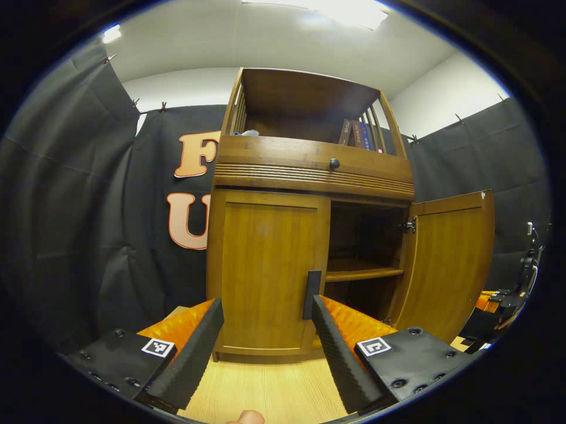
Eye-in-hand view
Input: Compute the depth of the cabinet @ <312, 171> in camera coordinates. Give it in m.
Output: Approximately 0.427 meters.
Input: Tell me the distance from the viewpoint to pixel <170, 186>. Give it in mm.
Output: Roughly 859 millimeters from the viewpoint.
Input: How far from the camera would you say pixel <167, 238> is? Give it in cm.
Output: 85.2 centimeters from the camera.
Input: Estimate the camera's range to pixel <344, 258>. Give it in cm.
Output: Roughly 73.0 centimeters from the viewpoint.
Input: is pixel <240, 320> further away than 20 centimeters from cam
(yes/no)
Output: yes
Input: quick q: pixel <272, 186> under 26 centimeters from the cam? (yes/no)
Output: no
